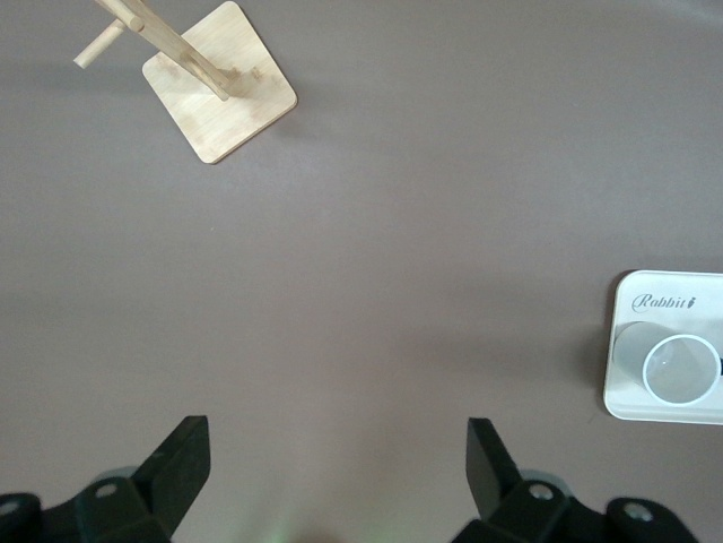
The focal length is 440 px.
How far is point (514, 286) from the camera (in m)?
0.625
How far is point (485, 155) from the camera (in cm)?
60.4
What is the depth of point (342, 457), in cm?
66.9
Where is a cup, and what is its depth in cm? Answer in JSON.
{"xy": [676, 367], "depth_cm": 59.5}
